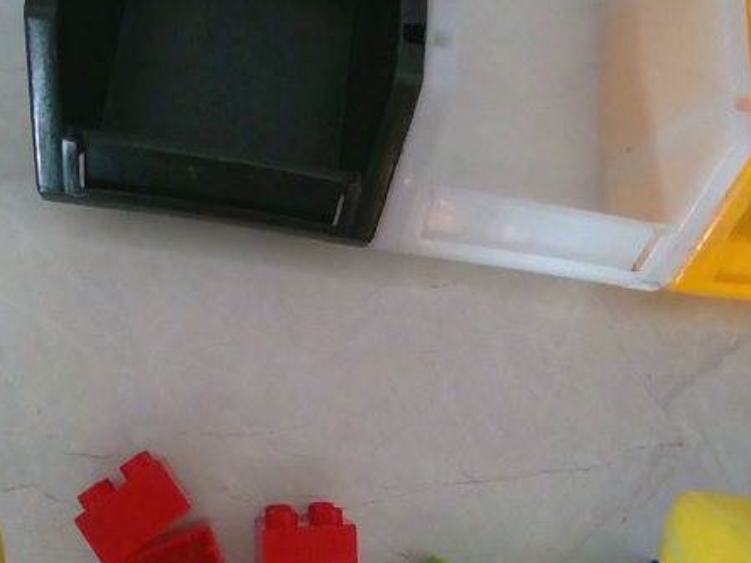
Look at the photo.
**Question:** Is a right pan the correct fix for the black container at (226,24) being off-centre?
**Answer:** no

**Question:** To put the black container at (226,24) at the image centre by sliding the object itself, should it move right or left?
**Answer:** right

